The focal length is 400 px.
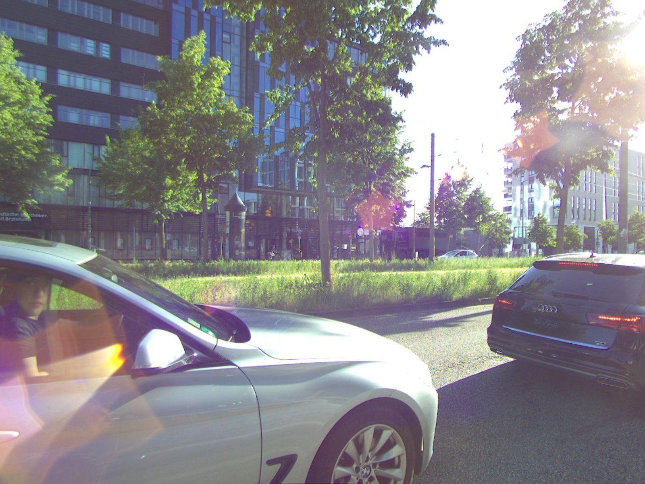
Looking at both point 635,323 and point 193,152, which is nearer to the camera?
point 635,323

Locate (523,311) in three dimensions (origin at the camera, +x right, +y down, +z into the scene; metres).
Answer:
(2.08, 0.69, 4.14)

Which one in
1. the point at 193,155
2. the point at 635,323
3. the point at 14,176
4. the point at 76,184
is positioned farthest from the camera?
the point at 76,184

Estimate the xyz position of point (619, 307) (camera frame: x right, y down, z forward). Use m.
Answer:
(2.87, 0.60, 3.85)

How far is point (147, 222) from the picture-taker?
41060 mm

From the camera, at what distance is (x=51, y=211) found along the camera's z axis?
36.8m

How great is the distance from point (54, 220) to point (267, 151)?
36.5 m

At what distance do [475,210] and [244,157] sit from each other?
17.1 meters

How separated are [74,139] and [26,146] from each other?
646 inches

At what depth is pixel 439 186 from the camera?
43540mm

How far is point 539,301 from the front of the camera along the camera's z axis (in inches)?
167

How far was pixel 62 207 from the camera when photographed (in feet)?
122

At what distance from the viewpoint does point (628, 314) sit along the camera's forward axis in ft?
12.1

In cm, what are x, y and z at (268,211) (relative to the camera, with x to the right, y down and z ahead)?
(-695, -374, 5115)

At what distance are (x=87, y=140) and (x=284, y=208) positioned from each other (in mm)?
21728

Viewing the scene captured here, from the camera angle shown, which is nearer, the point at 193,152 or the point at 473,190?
the point at 193,152

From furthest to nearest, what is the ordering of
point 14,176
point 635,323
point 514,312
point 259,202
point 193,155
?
point 259,202, point 14,176, point 193,155, point 514,312, point 635,323

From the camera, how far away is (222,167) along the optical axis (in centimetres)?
1881

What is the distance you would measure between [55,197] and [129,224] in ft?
21.8

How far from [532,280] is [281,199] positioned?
45.5m

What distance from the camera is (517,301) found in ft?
16.0

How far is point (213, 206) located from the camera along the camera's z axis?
44.6m

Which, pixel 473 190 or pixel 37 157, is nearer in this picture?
pixel 37 157
